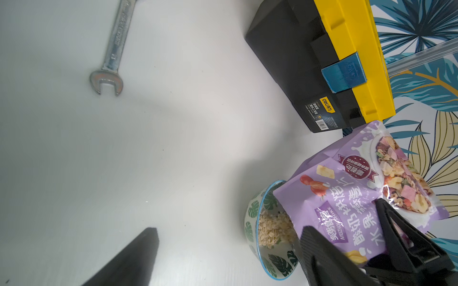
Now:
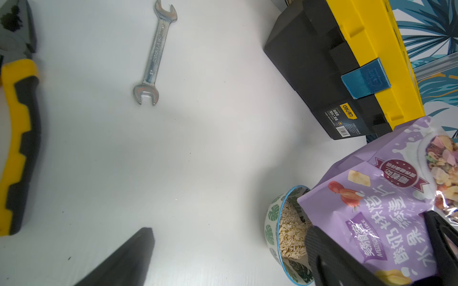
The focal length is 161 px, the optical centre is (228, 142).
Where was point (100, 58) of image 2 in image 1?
[42, 35]
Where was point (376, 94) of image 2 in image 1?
[353, 89]
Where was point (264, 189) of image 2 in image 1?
[245, 184]
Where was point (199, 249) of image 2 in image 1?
[174, 253]
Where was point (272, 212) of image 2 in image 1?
[252, 209]
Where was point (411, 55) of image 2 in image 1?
[385, 51]
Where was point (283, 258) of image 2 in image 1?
[262, 253]
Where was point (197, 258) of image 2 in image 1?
[172, 262]
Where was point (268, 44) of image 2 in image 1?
[249, 32]
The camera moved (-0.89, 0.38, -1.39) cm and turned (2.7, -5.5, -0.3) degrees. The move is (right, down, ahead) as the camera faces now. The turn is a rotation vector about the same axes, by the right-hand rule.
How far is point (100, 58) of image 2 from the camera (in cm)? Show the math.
Match in image 1: (42, 35)
Lens distortion: small, but non-square pixels can throw off triangulation
Estimated depth: about 16.9 cm
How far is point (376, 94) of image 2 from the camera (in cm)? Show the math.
Match in image 1: (353, 89)
Lens distortion: small
With the camera's turn undone = (353, 89) rotated by (-2.7, 5.5, 0.3) degrees = (378, 94)
Parallax in x = 378 - 376 = 2 px, too small to triangulate
Estimated depth: about 31.2 cm
